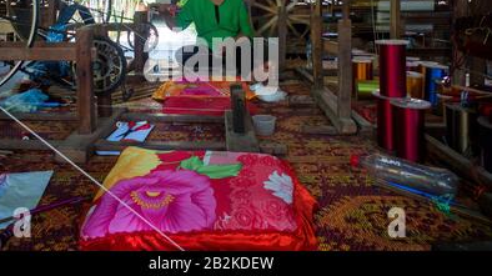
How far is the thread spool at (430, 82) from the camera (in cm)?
301.5
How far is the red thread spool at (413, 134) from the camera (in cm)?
209.4
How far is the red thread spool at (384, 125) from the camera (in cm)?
226.6
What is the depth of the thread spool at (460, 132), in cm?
213.5
